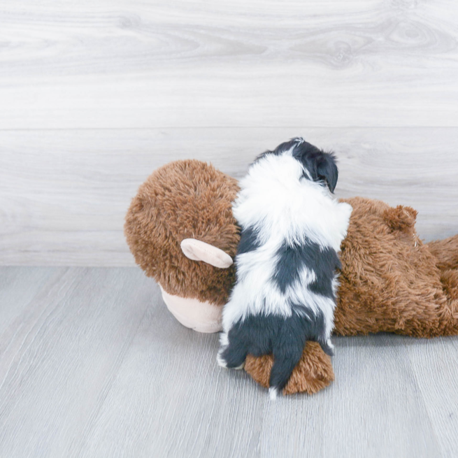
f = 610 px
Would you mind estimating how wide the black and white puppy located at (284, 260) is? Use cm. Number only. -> 9.8
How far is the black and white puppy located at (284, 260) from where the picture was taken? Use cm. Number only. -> 56.6
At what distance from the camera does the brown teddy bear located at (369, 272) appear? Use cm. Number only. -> 62.5
